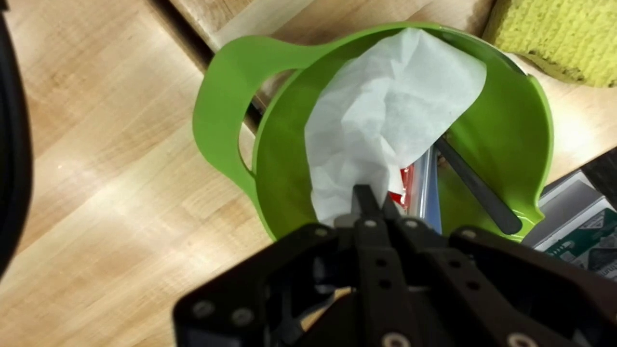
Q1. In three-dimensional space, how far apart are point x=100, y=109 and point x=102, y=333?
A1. Taking depth into account, point x=100, y=109 and point x=102, y=333 are 27.7 centimeters apart.

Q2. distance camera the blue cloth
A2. There isn't a blue cloth in this view.

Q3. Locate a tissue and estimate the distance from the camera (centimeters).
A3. x=366, y=120, 16.9 centimeters

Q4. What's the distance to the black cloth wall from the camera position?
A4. I don't see any black cloth wall in this image.

